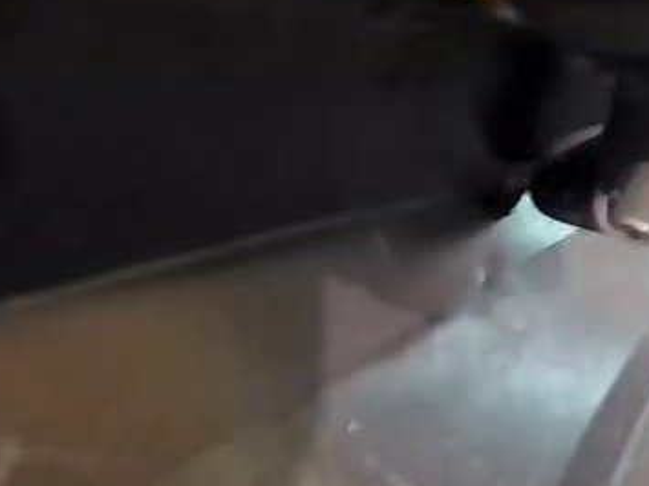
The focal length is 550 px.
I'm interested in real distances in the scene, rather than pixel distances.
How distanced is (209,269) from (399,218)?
0.159ft

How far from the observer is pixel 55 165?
0.266ft

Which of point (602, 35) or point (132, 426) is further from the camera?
point (132, 426)

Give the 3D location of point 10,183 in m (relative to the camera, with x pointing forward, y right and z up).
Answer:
(0.080, -0.043, 0.009)

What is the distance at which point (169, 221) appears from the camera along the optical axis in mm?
99

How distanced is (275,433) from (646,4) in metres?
0.08

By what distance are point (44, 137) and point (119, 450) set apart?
0.150ft

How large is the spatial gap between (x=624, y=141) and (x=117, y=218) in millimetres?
80

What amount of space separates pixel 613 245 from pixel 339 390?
108 millimetres

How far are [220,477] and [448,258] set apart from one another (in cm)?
7.6

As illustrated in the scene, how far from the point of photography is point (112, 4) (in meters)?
0.07

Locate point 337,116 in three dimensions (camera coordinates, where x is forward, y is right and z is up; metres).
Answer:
(0.101, 0.002, 0.024)

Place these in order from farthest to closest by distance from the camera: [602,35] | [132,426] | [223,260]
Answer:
[223,260]
[132,426]
[602,35]

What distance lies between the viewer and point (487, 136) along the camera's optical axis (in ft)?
0.39

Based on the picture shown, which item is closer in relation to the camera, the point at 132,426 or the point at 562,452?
the point at 132,426

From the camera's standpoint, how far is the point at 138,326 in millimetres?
97

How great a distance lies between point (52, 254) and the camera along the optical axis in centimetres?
9.1

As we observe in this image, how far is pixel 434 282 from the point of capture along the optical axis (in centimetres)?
13.5

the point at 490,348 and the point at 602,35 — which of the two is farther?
the point at 490,348

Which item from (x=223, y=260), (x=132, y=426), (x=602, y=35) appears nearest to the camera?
(x=602, y=35)

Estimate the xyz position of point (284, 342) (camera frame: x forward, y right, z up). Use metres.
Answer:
(0.107, -0.007, -0.019)

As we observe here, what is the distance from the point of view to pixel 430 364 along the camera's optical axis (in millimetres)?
122

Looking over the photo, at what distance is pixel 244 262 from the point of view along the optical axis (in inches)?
4.50
